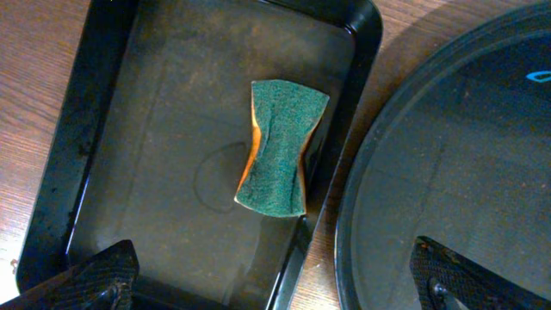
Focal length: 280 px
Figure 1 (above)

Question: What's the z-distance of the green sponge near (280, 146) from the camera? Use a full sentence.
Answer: The green sponge near (280, 146) is at a depth of 0.195 metres.

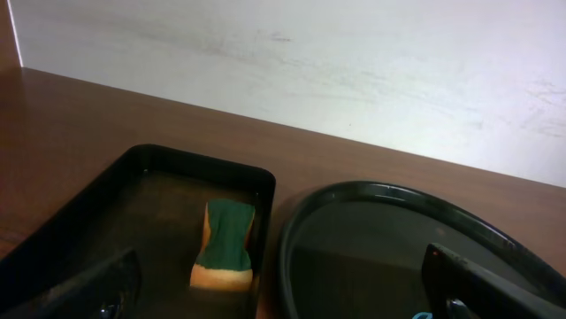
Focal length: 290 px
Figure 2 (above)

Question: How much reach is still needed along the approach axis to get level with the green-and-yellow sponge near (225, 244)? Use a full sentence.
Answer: The approach-axis offset between the TCP and the green-and-yellow sponge near (225, 244) is 0.141 metres.

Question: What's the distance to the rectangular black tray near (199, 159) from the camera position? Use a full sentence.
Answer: The distance between the lens and the rectangular black tray near (199, 159) is 0.375 metres.

